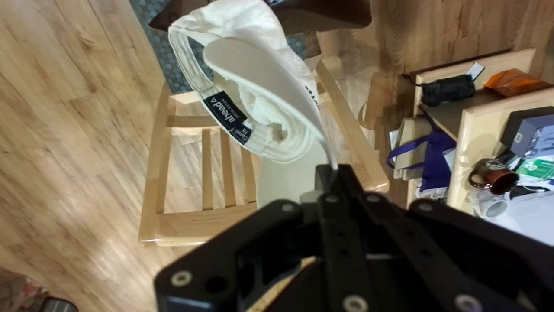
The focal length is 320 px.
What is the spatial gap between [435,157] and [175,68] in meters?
1.181

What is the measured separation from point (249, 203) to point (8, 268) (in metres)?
1.894

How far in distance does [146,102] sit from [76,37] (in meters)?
0.324

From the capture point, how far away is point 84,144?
4.616ft

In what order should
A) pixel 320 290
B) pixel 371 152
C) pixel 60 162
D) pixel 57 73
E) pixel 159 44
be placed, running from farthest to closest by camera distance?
1. pixel 60 162
2. pixel 57 73
3. pixel 159 44
4. pixel 371 152
5. pixel 320 290

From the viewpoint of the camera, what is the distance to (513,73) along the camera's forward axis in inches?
52.47

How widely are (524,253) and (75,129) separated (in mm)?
1587

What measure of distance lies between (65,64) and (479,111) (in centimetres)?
150.5

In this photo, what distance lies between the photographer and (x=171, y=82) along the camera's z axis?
83.8cm

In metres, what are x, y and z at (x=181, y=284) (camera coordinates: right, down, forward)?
(-0.026, 0.034, 0.084)

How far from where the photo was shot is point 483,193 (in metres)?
1.220

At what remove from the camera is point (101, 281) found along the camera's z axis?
6.407 feet

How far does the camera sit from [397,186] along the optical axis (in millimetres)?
1813

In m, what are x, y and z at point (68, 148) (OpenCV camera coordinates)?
(-0.936, -0.035, 1.410)

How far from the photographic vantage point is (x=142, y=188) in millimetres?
1589

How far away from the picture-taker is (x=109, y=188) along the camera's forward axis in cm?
156.3

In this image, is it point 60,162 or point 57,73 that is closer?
point 57,73

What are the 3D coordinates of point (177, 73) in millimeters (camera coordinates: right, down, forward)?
(-260, -215, 815)

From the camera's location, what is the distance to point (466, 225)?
4.35 inches

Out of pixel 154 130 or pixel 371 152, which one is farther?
pixel 154 130

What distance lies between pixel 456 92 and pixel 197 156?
119.1cm

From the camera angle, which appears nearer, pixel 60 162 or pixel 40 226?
pixel 60 162

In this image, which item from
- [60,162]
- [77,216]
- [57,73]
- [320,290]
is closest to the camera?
[320,290]
